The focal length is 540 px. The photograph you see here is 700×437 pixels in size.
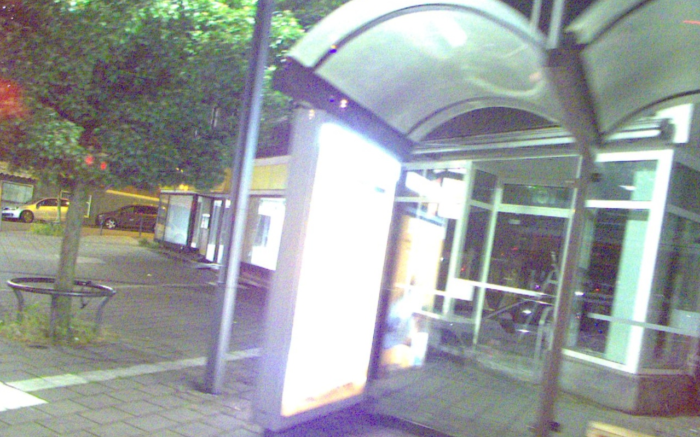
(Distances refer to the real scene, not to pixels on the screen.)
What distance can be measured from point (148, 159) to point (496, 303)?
11.6m

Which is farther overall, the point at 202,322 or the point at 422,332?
the point at 422,332

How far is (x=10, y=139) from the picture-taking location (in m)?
5.03

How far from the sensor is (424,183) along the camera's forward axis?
9739mm

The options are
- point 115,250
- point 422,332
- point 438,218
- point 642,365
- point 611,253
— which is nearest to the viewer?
point 611,253

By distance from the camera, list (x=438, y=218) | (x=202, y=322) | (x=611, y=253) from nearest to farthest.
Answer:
1. (x=611, y=253)
2. (x=202, y=322)
3. (x=438, y=218)

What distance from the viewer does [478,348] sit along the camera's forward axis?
346 inches

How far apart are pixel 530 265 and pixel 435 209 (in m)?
6.03

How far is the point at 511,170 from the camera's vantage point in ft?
30.1

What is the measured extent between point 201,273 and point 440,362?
9.83 meters

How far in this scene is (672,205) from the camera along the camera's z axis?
6.51 m

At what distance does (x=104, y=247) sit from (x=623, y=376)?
1836 centimetres

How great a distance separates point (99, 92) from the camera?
19.6 ft

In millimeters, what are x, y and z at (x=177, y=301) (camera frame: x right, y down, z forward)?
(-3298, 1515, 10083)

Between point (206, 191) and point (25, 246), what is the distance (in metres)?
13.0

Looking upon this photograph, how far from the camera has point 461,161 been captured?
359 inches

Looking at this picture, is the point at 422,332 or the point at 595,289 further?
the point at 422,332

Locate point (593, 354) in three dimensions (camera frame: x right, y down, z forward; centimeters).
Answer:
(317, 172, 713)

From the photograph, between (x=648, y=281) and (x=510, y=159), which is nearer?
(x=648, y=281)

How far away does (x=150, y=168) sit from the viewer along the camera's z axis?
6121 millimetres

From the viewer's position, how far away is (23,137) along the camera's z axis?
500 cm

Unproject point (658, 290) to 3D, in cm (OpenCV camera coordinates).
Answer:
(365, 83, 657)

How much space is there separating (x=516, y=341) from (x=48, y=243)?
1649 cm
